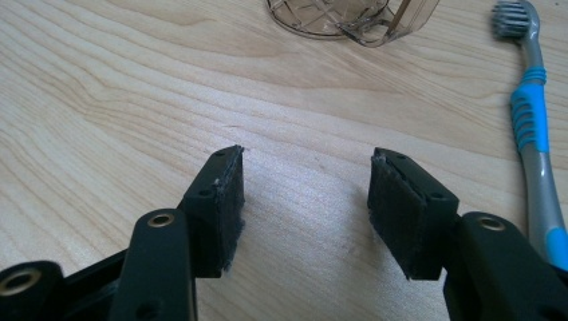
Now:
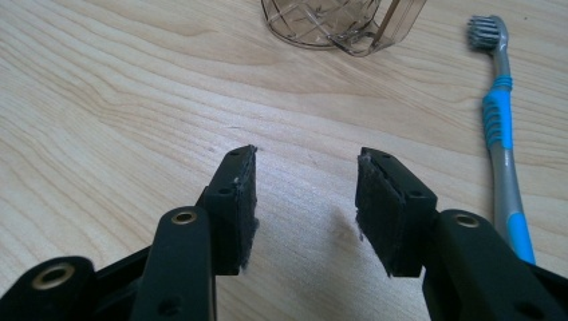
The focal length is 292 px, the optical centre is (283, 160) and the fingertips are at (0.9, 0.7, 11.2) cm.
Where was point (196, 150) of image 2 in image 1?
[189, 152]
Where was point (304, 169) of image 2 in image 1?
[310, 173]
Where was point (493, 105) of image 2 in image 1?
[524, 101]
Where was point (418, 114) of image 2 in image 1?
[438, 111]
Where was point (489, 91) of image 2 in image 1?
[519, 85]
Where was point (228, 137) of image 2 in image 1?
[225, 137]
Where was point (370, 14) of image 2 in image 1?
[383, 0]
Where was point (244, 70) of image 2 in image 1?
[244, 62]
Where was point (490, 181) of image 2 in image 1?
[523, 188]
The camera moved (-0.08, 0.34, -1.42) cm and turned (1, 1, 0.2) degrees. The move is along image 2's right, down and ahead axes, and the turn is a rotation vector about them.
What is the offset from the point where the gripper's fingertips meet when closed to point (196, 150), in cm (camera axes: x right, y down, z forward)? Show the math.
Same point in image 1: (189, 152)
Lens distortion: small
With the camera's turn undone = (189, 152) rotated by (-1, -1, -0.2) degrees = (183, 157)
Disparity in x = 183 - 196 = -13 px
Pixels from centre = 183 - 283 = -100 px
Depth = (focal length · move right - pixels from centre · move ahead) / disparity = (292 · (-0.08) - (-100) · (-1.42)) / (-13) = (-23.36 - 142) / (-13) = -165.36 / (-13) = 12.7 cm
Right of the camera = (x - centre x) · depth / focal length = (196 - 283) · 12.7 / 292 = -3.8 cm
Down from the camera = (y - centre y) · depth / focal length = (150 - 160) · 12.7 / 292 = -0.4 cm
From the fingertips = (right, down, depth) - fingertips = (-3.8, -0.4, 12.7) - (0.9, 0.7, 11.2) = (-4.7, -1.1, 1.5) cm
If I closed now, would that point be between the fingertips? no
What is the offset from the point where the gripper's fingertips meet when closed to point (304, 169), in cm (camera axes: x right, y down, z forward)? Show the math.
Same point in image 1: (310, 173)
Lens distortion: small
With the camera's turn undone = (310, 173) rotated by (-1, -1, -0.2) degrees = (305, 178)
Disparity in y = 178 - 169 = 9 px, too small to triangulate
Estimated depth ≈ 12.9 cm
Right of the camera = (x - centre x) · depth / focal length = (304 - 283) · 12.9 / 292 = 0.9 cm
Down from the camera = (y - centre y) · depth / focal length = (169 - 160) · 12.9 / 292 = 0.4 cm
From the fingertips = (right, down, depth) - fingertips = (0.9, 0.4, 12.9) - (0.9, 0.7, 11.2) = (0.0, -0.3, 1.7) cm
If I closed now, would that point be between the fingertips? no
